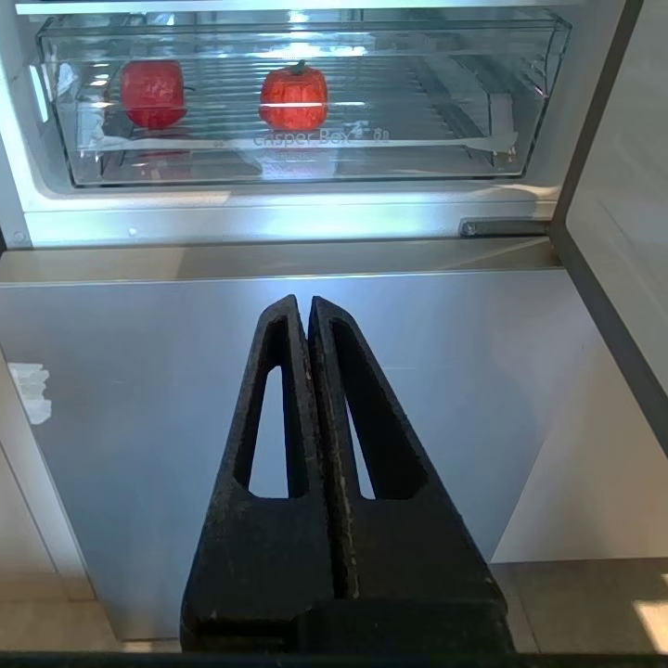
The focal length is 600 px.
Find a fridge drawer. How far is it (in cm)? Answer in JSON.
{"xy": [299, 101], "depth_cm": 61.2}
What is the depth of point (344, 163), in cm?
61.5
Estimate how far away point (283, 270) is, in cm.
58.1
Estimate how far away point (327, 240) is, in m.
0.619
